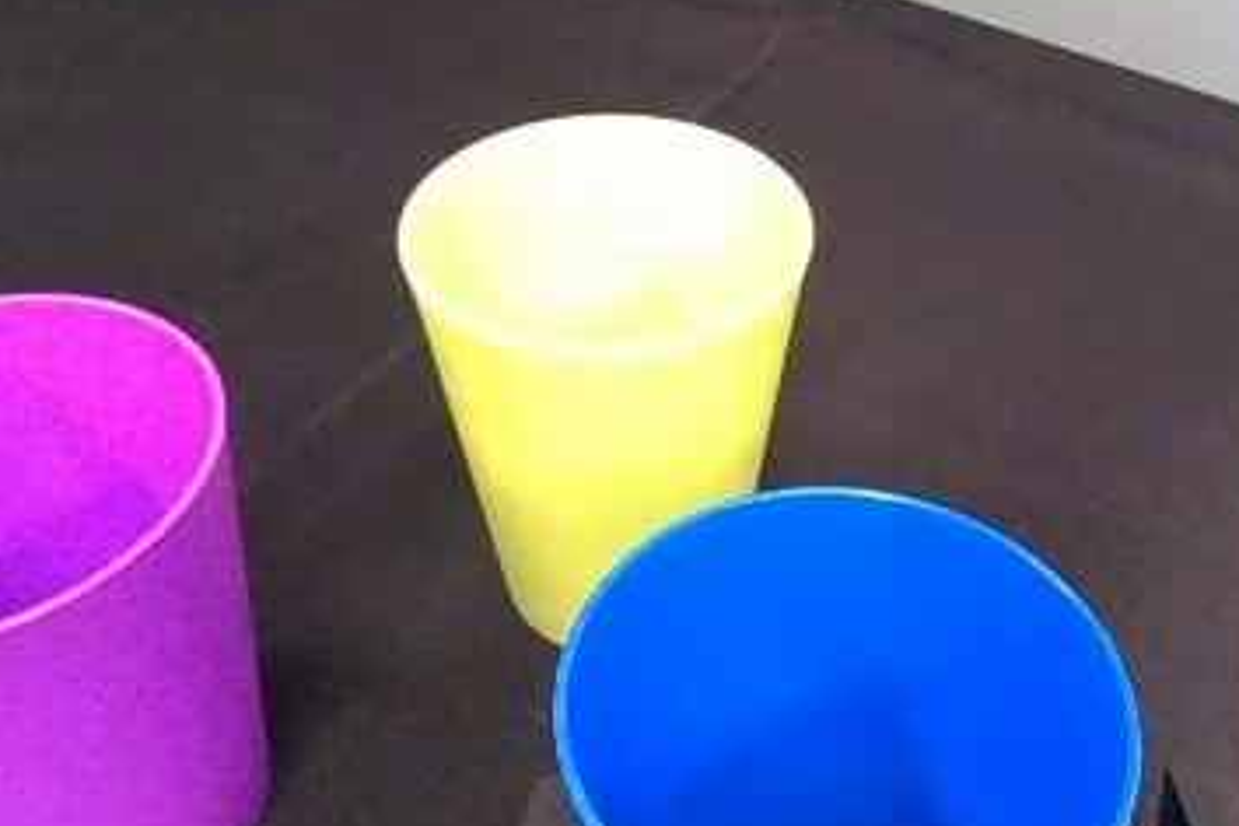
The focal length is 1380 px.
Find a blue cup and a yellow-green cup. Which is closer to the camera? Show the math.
Blue cup: pixel (845, 722), depth ≈ 18.6 cm
Yellow-green cup: pixel (607, 260), depth ≈ 24.8 cm
Depths: 18.6 < 24.8
Closer: blue cup
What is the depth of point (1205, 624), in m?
0.27
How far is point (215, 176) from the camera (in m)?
0.36
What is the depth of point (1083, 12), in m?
0.72
